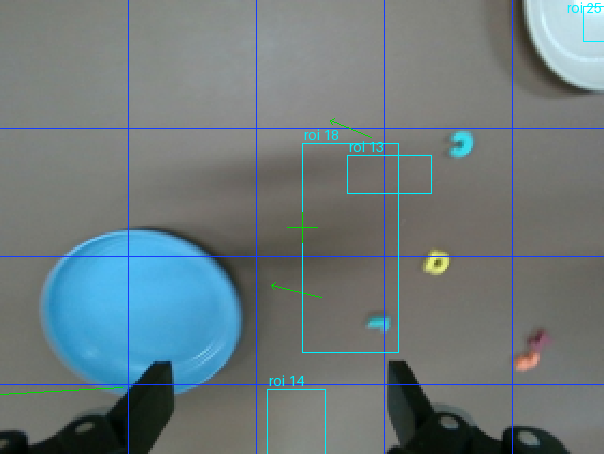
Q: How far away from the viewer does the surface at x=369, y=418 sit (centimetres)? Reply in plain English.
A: The z-distance from the camera to the surface at x=369, y=418 is 48.5cm.
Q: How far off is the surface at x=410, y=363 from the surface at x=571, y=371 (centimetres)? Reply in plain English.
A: A straight line from the surface at x=571, y=371 to the surface at x=410, y=363 would be 23.3cm long.
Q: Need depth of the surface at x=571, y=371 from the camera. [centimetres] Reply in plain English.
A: Relative to the camera, the surface at x=571, y=371 sits at a depth of 49.4cm.
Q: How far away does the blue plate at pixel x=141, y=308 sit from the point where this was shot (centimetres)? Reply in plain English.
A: The camera is separated from the blue plate at pixel x=141, y=308 by 39.9cm.
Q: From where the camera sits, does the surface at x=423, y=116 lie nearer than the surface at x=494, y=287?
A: Yep.
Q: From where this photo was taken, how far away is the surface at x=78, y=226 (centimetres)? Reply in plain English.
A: The camera sees the surface at x=78, y=226 at a depth of 37.0cm.
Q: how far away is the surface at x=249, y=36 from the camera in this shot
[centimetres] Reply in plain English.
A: The image puts the surface at x=249, y=36 at a depth of 33.2cm.
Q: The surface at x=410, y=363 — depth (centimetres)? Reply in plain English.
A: Judging by eye, the surface at x=410, y=363 is 46.3cm from the camera.
